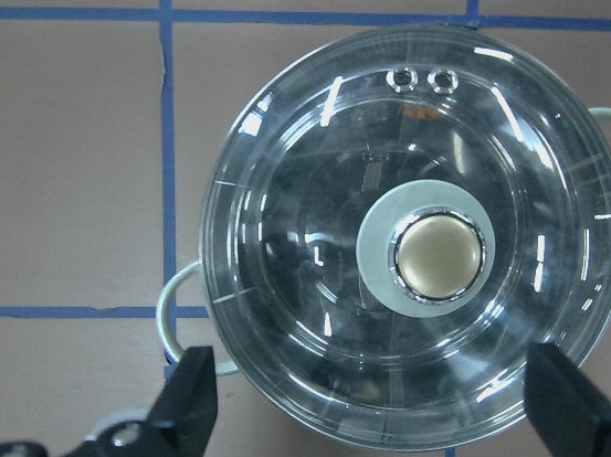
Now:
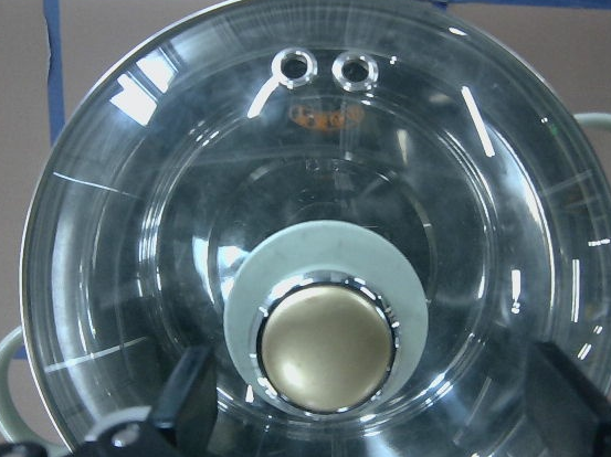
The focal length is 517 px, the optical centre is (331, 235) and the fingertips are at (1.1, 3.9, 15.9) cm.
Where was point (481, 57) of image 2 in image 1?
[523, 71]
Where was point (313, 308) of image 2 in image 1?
[431, 230]
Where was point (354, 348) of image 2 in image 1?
[459, 253]
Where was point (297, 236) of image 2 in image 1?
[407, 190]
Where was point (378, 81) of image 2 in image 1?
[457, 87]
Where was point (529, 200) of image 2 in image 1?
[555, 175]
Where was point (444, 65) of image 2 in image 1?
[497, 77]
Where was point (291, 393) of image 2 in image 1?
[418, 288]
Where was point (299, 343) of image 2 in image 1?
[423, 254]
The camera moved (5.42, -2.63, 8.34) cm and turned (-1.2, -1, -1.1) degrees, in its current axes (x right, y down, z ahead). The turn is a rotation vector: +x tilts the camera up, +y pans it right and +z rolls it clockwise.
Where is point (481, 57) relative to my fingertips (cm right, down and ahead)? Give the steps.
Same point in image 1: (523, 71)
Lens distortion: small
Without the rotation = (523, 71) rotated by (1.2, 1, 1.1) degrees = (538, 62)
Disparity in x = 538 - 481 = 57 px
Pixels from centre = 538 - 331 = 207 px
Depth = (focal length * move right - pixels from centre * move ahead) / disparity = (517 * 5.42 - 207 * 8.34) / 57 = (2802.14 - 1726.38) / 57 = 1075.76 / 57 = 18.9 cm
Right of the camera = (x - centre x) * depth / focal length = (481 - 331) * 18.9 / 517 = 5.5 cm
Down from the camera = (y - centre y) * depth / focal length = (57 - 235) * 18.9 / 517 = -6.5 cm
From the fingertips = (right, down, depth) - fingertips = (5.5, -6.5, 18.9) - (1.1, 3.9, 15.9) = (4.4, -10.4, 3.0) cm
If I closed now, would that point be between the fingertips? no
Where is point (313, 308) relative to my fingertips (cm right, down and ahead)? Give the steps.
Same point in image 1: (431, 230)
Lens distortion: small
Without the rotation = (431, 230) rotated by (1.2, 1, 1.1) degrees = (441, 221)
Disparity in x = 441 - 313 = 128 px
Pixels from centre = 441 - 331 = 110 px
Depth = (focal length * move right - pixels from centre * move ahead) / disparity = (517 * 5.42 - 110 * 8.34) / 128 = (2802.14 - 917.4) / 128 = 1884.74 / 128 = 14.7 cm
Right of the camera = (x - centre x) * depth / focal length = (313 - 331) * 14.7 / 517 = -0.5 cm
Down from the camera = (y - centre y) * depth / focal length = (308 - 235) * 14.7 / 517 = 2.1 cm
From the fingertips = (right, down, depth) - fingertips = (-0.5, 2.1, 14.7) - (1.1, 3.9, 15.9) = (-1.6, -1.8, -1.2) cm
If I closed now, would that point be between the fingertips? no
